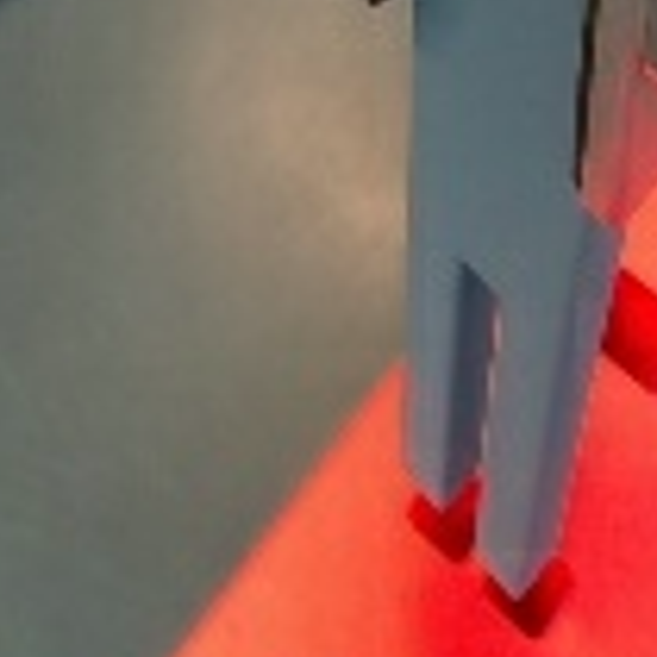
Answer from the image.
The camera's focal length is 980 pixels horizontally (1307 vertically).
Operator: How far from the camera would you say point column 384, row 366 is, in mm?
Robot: 340 mm
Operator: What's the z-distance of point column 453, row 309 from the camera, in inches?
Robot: 7.2 in
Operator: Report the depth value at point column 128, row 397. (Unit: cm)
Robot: 34.5 cm
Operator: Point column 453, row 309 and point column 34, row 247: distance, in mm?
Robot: 234 mm
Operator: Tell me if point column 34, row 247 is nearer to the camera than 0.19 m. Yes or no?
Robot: no
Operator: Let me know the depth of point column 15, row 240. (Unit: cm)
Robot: 37.8 cm
